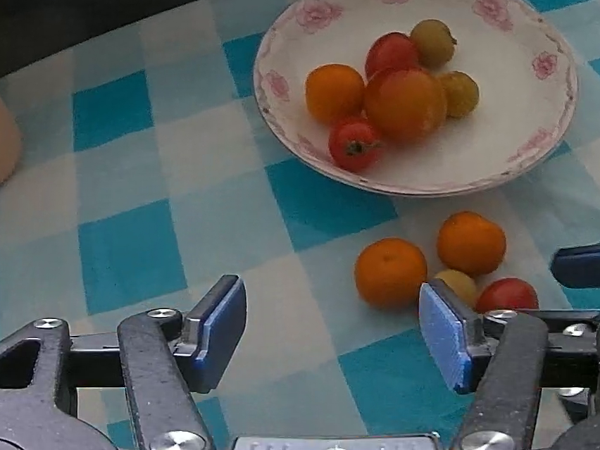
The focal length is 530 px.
(1) Reading across the image the way English is read, which one comes earlier, the yellow-green fruit near (460, 91) or the red tomato near (355, 141)?
Solution: The red tomato
(2) If the arm is centered on the yellow-green fruit near (460, 91) and needs to be centered on the red tomato near (355, 141), does it move left or right in the camera view?
Solution: Left
